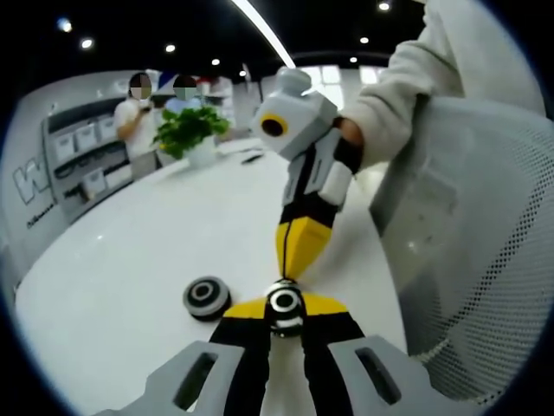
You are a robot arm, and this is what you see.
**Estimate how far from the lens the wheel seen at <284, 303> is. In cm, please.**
12 centimeters

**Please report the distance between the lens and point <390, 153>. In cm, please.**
20 centimeters

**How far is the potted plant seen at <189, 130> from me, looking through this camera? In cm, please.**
64 centimeters

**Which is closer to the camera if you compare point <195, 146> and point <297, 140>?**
point <297, 140>

